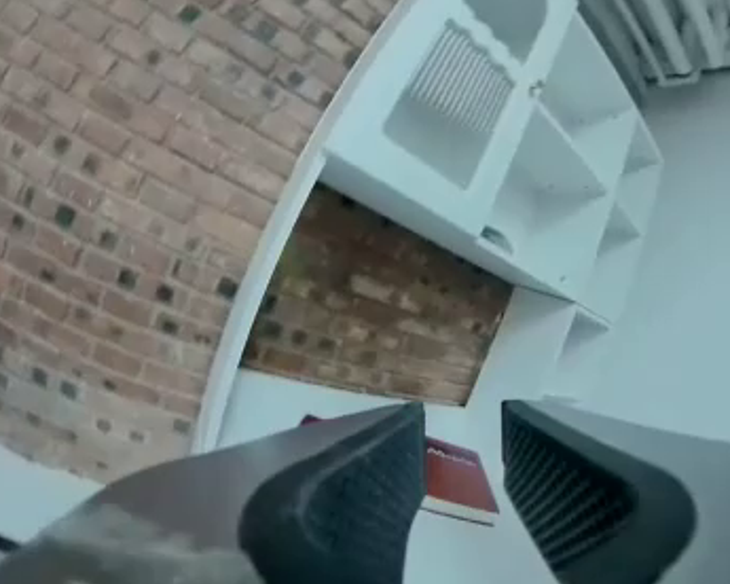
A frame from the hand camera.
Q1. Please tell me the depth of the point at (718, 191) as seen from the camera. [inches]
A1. From where the picture was taken, the point at (718, 191) is about 27.6 inches away.

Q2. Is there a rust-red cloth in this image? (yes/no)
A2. No

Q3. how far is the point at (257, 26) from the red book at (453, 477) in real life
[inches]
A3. Taking depth into account, the red book at (453, 477) and the point at (257, 26) are 41.2 inches apart.

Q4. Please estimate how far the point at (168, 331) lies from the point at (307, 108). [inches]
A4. The real-world distance between the point at (168, 331) and the point at (307, 108) is approximately 22.2 inches.

